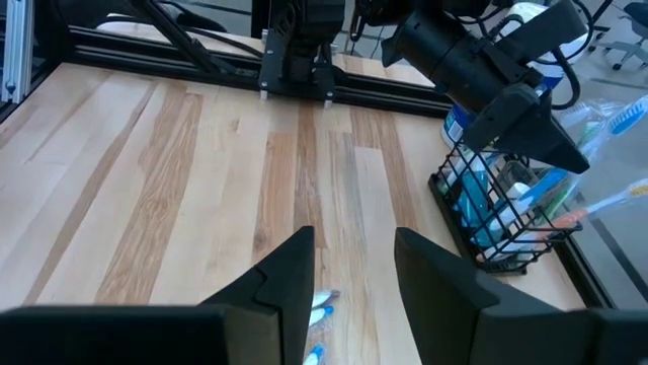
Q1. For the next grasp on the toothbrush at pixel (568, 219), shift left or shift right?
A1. Right.

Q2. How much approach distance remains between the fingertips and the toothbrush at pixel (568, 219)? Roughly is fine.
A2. ~20 centimeters.

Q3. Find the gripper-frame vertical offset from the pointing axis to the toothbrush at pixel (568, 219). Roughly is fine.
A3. 10 centimeters down.

